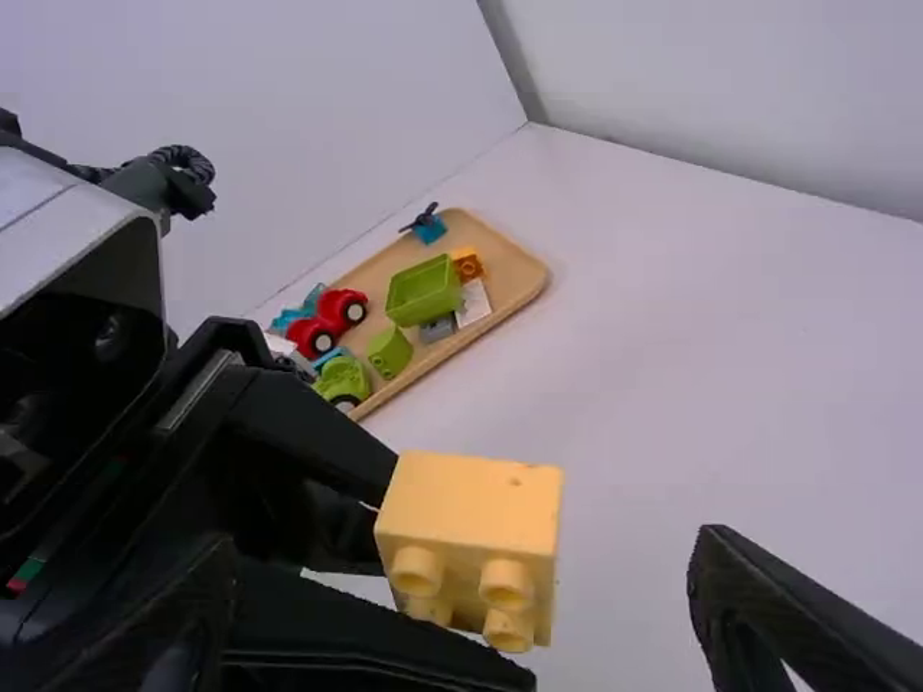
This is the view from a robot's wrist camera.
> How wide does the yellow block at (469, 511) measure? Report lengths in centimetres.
To fit around the yellow block at (469, 511), the fingers should spread 3.2 cm.
